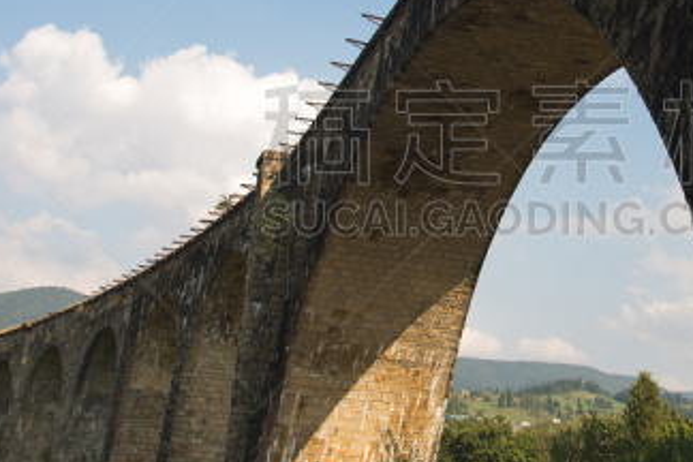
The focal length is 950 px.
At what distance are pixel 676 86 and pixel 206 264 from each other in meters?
12.3

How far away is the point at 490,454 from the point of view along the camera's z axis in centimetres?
3432

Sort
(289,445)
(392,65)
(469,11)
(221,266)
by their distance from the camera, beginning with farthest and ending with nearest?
1. (221,266)
2. (289,445)
3. (392,65)
4. (469,11)

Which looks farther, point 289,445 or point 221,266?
point 221,266

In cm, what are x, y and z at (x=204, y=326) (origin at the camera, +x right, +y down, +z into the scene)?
(-215, 146, 1564)

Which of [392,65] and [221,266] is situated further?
[221,266]

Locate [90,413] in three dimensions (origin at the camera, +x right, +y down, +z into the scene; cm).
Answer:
(-534, 387, 2201)

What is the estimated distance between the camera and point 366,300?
11218 mm

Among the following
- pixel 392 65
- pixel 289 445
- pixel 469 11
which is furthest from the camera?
pixel 289 445

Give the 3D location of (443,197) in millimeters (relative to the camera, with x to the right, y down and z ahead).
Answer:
(1094, -373, 10566)

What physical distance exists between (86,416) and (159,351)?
166 inches

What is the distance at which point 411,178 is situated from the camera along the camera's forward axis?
34.2 ft

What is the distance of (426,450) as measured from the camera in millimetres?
11806

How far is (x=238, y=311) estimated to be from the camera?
15743 mm

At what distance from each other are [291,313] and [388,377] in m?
1.38

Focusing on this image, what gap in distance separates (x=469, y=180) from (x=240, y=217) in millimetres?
4943

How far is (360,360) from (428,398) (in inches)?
41.2

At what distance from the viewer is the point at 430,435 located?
468 inches

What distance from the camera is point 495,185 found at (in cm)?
1037

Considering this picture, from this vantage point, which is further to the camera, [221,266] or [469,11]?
[221,266]

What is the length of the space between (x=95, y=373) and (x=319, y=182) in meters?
12.5

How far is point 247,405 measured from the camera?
12030 millimetres

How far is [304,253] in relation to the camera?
37.4ft
